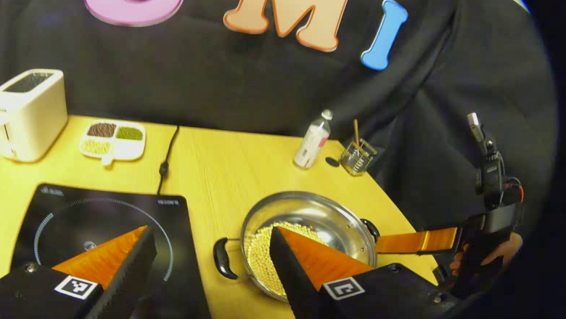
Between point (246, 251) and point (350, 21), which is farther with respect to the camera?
point (350, 21)

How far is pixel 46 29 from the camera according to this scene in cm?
24.5

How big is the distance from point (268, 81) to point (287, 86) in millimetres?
72

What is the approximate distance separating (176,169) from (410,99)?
44.37 inches

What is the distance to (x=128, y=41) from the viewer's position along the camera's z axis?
39.0cm

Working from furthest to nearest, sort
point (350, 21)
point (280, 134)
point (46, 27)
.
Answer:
1. point (280, 134)
2. point (350, 21)
3. point (46, 27)

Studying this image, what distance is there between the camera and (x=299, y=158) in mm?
706

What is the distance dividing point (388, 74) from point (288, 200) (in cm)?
75.2

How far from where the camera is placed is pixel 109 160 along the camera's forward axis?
398mm

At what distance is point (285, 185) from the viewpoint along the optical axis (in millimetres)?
620

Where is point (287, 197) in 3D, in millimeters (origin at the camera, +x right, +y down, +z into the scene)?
(12, 85, 462)

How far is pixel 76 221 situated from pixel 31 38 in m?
0.562

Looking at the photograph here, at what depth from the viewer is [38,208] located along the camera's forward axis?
193 mm

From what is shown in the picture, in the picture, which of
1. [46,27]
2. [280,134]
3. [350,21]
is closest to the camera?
[46,27]

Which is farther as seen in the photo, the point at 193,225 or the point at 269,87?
the point at 269,87

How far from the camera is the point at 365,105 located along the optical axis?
914 millimetres

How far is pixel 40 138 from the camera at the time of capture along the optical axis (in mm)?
273

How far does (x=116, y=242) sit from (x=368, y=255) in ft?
1.471

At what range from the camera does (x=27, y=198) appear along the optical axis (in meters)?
0.221

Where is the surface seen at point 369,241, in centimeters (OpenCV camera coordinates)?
(19.2, 19.3, 43.5)

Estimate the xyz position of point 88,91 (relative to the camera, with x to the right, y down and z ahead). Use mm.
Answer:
(-502, -198, 426)

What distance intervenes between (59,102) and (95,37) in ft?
0.686

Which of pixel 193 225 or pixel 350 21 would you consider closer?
pixel 193 225
